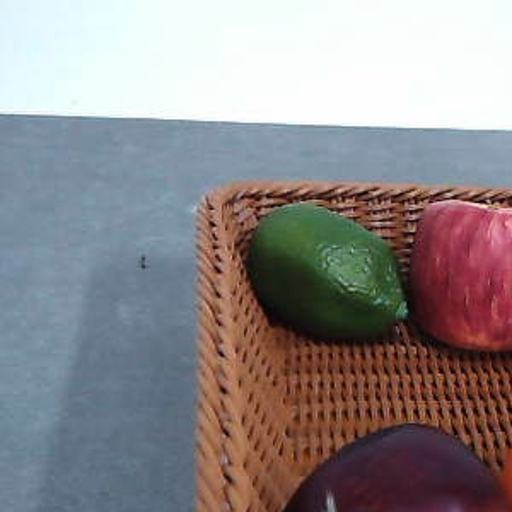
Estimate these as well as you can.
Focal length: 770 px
Prompt: Tell me how long the green avocado is, end to end.
A) 1.7 inches
B) 3.2 inches
Response: B) 3.2 inches

Prompt: Would you say the green avocado is wider than 1.2 inches?
A) Yes
B) No
Response: A) Yes

Prompt: Work out how far the green avocado seen at (325,275) is from the red apple seen at (485,260).
A) 6.9 inches
B) 2.8 inches
C) 1.8 inches
D) 4.4 inches
Response: B) 2.8 inches

